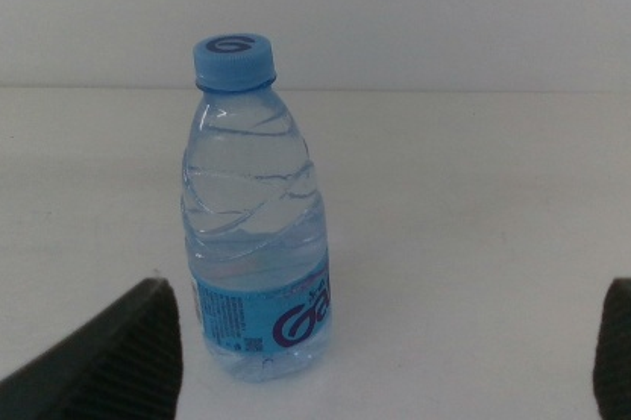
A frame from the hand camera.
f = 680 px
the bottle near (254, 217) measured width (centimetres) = 6
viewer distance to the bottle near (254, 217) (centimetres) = 29
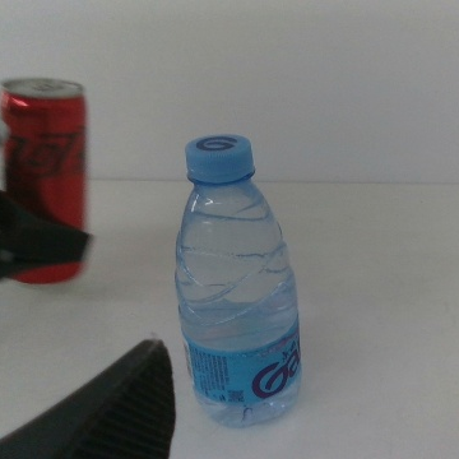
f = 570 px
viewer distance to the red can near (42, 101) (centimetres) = 40
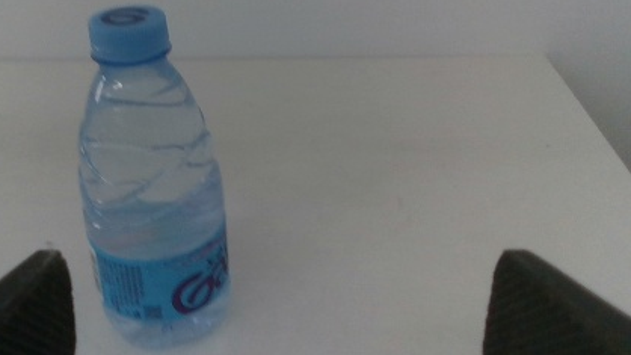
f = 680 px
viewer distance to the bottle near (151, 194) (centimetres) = 29
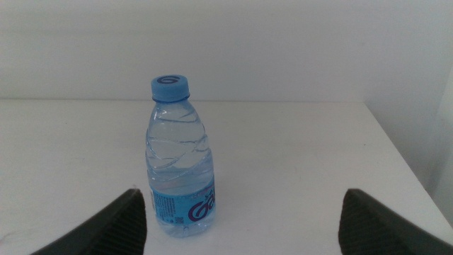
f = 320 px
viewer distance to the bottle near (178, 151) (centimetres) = 28
